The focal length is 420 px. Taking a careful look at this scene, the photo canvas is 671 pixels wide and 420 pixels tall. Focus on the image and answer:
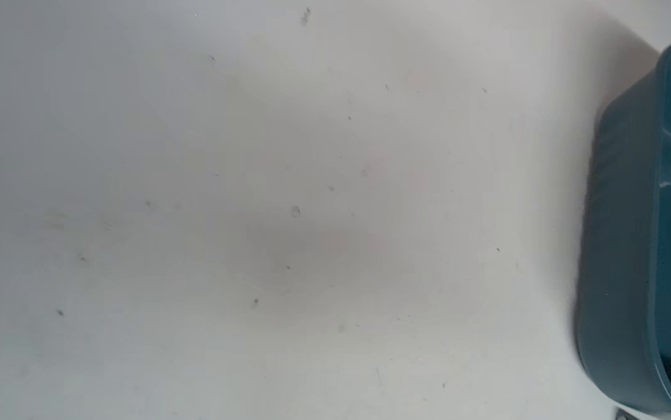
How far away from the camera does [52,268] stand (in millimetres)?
198

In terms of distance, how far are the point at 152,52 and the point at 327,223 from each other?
112 millimetres

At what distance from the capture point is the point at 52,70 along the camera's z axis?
22.2cm

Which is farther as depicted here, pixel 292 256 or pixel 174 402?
pixel 292 256

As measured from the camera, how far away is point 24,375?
0.185 metres

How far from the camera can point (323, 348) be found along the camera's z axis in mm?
213

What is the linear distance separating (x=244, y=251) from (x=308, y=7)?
141mm

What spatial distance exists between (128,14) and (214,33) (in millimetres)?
38

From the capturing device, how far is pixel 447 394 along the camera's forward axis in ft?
0.721

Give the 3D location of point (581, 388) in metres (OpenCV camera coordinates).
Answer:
(0.160, 0.108, 0.242)

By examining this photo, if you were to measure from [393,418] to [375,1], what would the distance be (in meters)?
0.235

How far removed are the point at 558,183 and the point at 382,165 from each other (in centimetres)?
13.5

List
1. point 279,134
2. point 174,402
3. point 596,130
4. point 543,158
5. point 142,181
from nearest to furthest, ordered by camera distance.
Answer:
point 174,402
point 142,181
point 279,134
point 543,158
point 596,130

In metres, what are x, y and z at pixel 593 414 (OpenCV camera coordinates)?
(0.167, 0.124, 0.239)

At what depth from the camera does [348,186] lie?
0.242 metres

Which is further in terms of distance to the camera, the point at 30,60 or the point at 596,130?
the point at 596,130

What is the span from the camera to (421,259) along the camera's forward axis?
240mm

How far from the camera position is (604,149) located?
0.940 ft

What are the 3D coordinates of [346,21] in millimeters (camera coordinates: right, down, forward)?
(10, -105, 273)

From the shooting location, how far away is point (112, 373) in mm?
191

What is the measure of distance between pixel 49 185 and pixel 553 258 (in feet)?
0.893

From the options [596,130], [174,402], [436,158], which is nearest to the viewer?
[174,402]

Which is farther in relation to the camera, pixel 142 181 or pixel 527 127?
pixel 527 127
